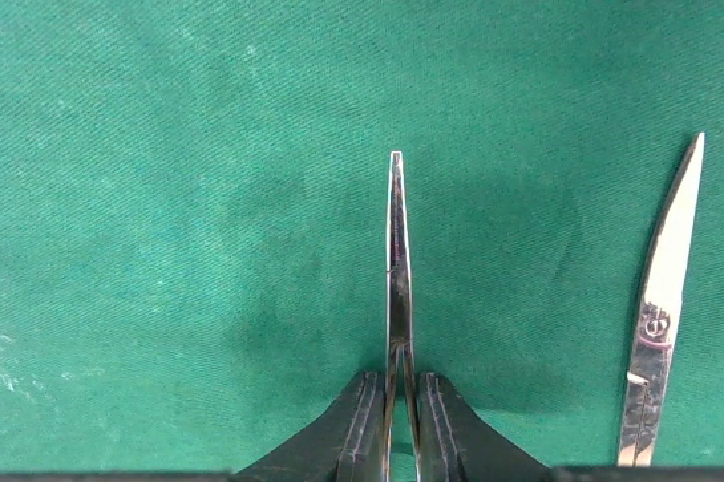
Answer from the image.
The axial distance from the jaws to the cloth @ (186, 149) is nineteen millimetres.
The scissors @ (655, 325) sit seventy millimetres from the gripper's fingertips.
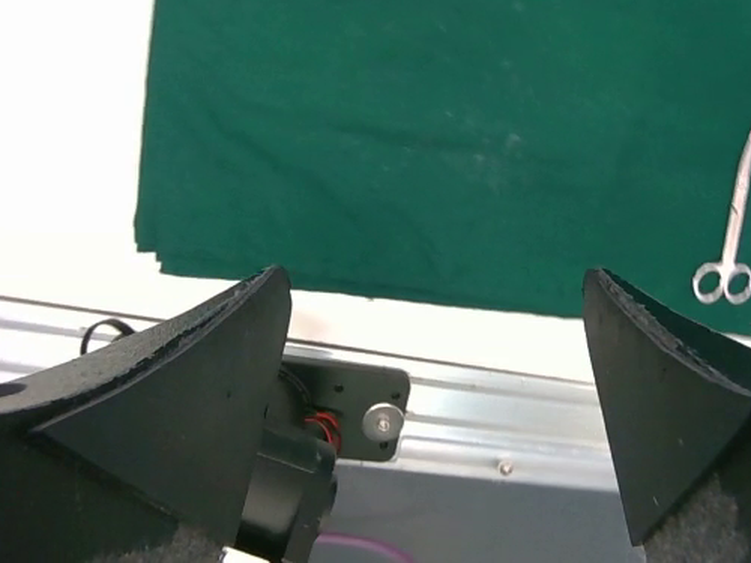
The axial distance from the jaws to the scissors @ (726, 269) is one hundred sixty-eight millimetres.
The cloth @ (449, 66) sits two hundred fifty-two millimetres from the gripper's fingertips.
